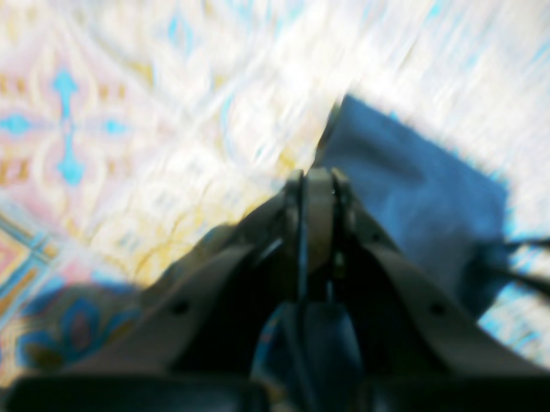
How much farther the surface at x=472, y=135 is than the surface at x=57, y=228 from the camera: 13.9 cm.
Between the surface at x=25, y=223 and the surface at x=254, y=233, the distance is 13.5 cm.
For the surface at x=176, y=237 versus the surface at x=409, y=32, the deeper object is the surface at x=409, y=32.
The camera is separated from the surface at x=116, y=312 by 17.0 cm.
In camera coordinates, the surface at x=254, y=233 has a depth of 9.0 cm.
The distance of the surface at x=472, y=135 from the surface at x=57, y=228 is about 35.6 cm.
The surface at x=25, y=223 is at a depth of 16.4 cm.
